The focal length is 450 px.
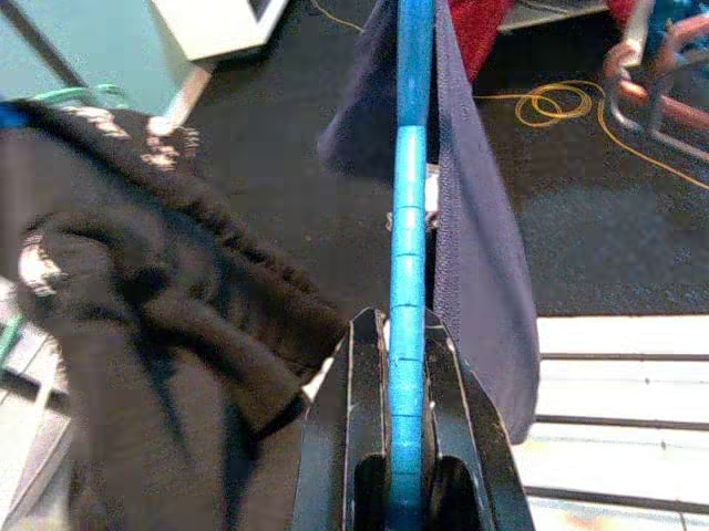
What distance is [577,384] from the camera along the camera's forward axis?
2.681 ft

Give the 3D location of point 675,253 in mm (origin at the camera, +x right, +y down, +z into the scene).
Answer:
(631, -19, 891)

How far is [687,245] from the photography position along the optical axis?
895mm

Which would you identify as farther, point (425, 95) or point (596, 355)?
point (596, 355)

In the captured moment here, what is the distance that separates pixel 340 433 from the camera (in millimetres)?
67

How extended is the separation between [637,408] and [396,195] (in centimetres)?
86.7

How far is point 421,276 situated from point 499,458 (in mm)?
34

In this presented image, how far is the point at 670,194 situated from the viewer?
3.199 ft

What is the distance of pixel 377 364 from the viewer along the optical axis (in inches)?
3.09

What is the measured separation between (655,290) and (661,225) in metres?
0.167

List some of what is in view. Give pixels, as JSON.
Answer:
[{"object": "blue hanger", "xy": [406, 210]}]

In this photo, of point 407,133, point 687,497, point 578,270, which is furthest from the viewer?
point 578,270

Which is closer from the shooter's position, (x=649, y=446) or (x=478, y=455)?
(x=478, y=455)

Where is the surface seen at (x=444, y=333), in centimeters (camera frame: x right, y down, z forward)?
(1.7, 1.4, 9.1)

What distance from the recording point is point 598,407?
2.586 feet

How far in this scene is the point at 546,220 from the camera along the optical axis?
1.018 metres

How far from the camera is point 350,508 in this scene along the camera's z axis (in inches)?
2.37
